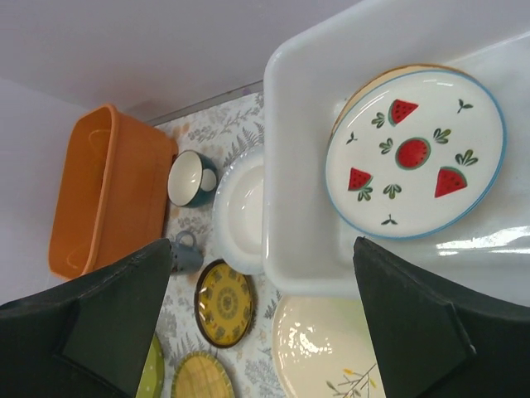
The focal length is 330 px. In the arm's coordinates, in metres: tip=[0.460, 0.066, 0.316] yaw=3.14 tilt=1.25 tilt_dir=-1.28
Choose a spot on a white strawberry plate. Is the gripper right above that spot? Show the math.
White strawberry plate: at (416, 149)
Spot straight below the gripper: (438, 271)
Gap right in the picture ≈ 0.001 m
Gap up in the picture ≈ 0.138 m
Picture right, in the arm's axes = (cos(yaw), sin(yaw)) = (cos(3.14), sin(3.14)) = (-1.000, 0.002)
Picture up, in the arm's axes = (-sin(yaw), cos(yaw)) = (-0.002, -1.000)
Move = gap right × picture right + gap up × picture up = 0.001 × (-1.000, 0.002) + 0.138 × (-0.002, -1.000) = (-0.001, -0.138) m
New position = tip + move = (0.460, 0.066) + (-0.001, -0.138) = (0.459, -0.072) m
Length of the move = √((-0.001)² + (-0.138)²) = 0.138 m
Lined up (within 0.02 m)? 0.138 ≥ 0.02, so no
